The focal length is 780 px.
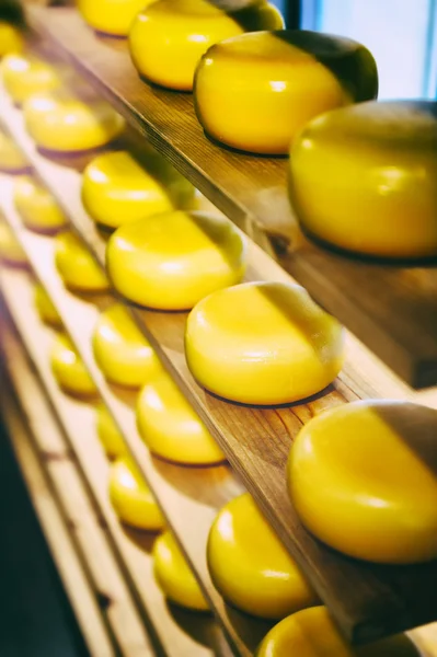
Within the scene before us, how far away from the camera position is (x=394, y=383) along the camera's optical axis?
1091mm

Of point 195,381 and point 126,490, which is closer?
point 195,381

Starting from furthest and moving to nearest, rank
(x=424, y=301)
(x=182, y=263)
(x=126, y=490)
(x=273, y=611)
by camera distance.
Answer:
(x=126, y=490), (x=182, y=263), (x=273, y=611), (x=424, y=301)

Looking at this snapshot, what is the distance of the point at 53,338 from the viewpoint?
2.45 metres

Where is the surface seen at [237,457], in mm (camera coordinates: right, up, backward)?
(22, -150, -904)

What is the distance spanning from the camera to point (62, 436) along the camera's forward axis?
8.20 feet

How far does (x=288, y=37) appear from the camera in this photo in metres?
0.93

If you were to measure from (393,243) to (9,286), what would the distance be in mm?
2311

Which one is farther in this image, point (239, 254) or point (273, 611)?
point (239, 254)

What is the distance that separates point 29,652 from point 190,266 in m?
1.52

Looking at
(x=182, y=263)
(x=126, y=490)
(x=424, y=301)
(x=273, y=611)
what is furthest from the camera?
(x=126, y=490)

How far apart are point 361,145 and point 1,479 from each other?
2344 mm

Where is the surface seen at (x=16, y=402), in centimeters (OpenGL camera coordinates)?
(-73, -27, -281)

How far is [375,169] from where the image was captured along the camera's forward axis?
2.02 ft

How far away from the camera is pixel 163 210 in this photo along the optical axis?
1.49 meters

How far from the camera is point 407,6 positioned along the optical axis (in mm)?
1951

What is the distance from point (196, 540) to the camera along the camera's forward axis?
119cm

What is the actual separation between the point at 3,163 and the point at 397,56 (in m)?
1.30

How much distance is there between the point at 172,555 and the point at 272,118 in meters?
0.90

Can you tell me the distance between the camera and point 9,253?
279 centimetres

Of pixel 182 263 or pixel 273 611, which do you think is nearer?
pixel 273 611

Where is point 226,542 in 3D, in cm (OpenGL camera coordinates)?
(1, -29, -104)

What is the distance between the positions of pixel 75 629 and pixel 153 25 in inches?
64.5
